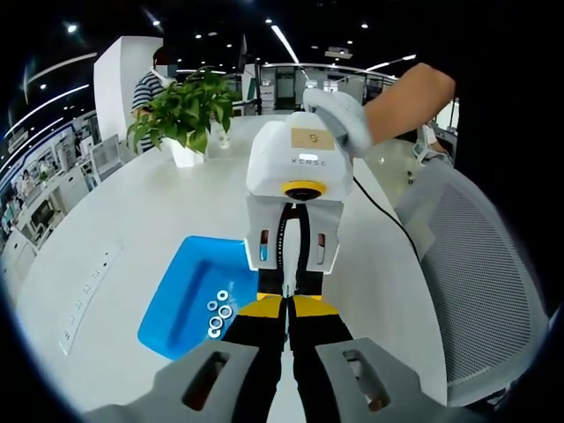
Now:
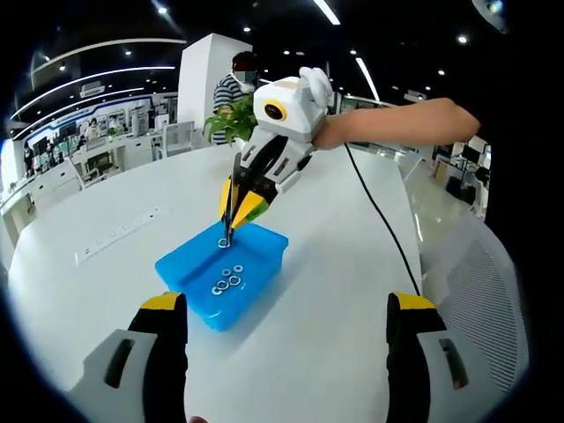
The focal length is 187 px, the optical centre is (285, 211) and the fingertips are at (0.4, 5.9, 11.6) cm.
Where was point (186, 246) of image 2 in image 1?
[159, 292]
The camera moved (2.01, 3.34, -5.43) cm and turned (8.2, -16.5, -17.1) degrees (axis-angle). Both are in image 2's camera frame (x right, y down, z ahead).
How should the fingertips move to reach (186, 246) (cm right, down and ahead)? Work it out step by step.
In image 1: (159, 292)
Lens distortion: too large to triangulate
Depth by eye ≈ 24.3 cm
Right of the camera ≈ -14.6 cm
Down from the camera ≈ 5.1 cm
From the fingertips = (right, down, depth) − fingertips = (-14.6, 5.1, 24.3) − (0.4, 5.9, 11.6) = (-15.0, -0.8, 12.7) cm
Is that point where the fingertips would close? no
